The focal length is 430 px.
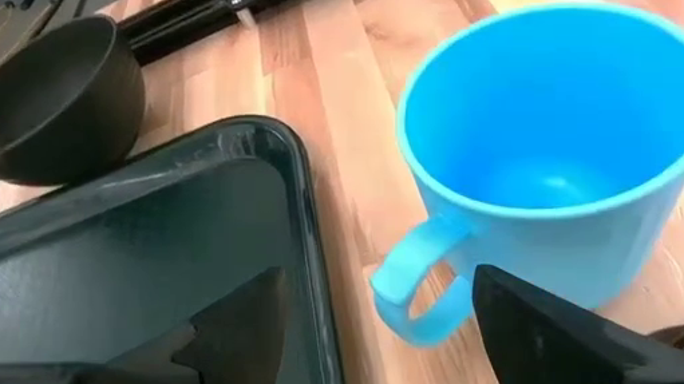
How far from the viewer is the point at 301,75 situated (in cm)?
33.2

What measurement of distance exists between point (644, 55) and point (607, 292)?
80 millimetres

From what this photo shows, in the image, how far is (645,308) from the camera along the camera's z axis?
6.51 inches

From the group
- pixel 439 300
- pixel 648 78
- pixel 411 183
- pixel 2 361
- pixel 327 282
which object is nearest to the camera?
pixel 648 78

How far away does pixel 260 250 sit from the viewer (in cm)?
24.5

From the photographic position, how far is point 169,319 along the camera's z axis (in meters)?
0.240

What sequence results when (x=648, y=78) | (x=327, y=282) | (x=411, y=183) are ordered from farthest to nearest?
(x=411, y=183) > (x=327, y=282) > (x=648, y=78)

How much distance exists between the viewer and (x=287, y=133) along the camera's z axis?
0.264 meters

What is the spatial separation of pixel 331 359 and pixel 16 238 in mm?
284

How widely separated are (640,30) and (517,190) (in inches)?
3.42

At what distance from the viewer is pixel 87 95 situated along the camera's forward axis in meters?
0.281

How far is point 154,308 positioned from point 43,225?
14.1 centimetres

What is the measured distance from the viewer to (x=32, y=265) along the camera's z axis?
12.17 inches

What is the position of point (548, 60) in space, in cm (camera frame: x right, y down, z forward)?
(7.6, -4.8, 16.0)

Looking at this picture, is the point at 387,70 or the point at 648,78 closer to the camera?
the point at 648,78

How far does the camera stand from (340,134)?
0.921 feet

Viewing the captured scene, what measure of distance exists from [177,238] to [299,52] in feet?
0.574

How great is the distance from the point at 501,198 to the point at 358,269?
78 millimetres

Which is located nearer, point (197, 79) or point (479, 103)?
point (479, 103)

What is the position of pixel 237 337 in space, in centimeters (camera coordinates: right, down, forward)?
(-1.7, 2.4, 6.9)

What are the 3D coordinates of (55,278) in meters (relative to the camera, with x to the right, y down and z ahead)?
(-0.196, 0.060, 0.293)

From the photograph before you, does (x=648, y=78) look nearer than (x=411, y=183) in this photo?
Yes

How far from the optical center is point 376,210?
9.32 inches
